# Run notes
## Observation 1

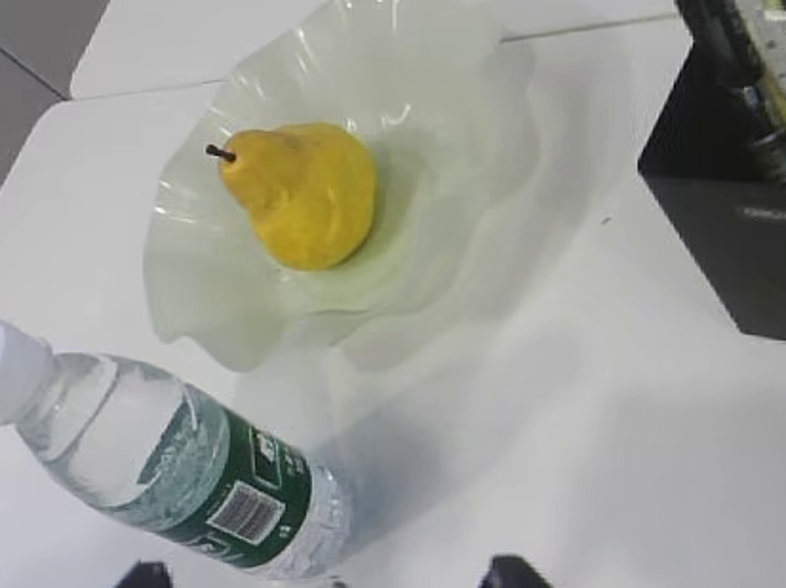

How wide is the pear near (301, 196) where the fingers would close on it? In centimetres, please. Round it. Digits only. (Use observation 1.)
7
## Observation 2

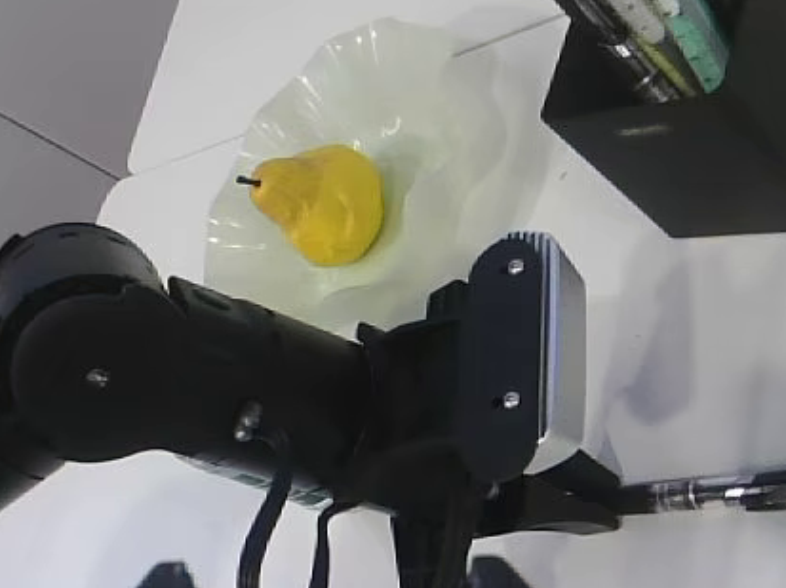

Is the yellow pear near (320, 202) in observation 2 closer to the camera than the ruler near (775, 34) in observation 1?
No.
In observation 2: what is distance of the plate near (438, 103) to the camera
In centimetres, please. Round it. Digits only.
56
